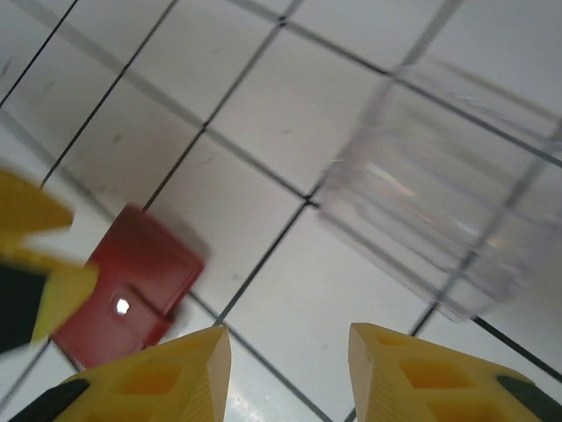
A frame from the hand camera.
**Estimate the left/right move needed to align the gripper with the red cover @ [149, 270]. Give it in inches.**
Estimate: 3.5 in to the left.

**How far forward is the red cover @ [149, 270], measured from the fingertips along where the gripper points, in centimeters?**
Estimated 12.2 cm.

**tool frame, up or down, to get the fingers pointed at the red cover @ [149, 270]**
It's down.

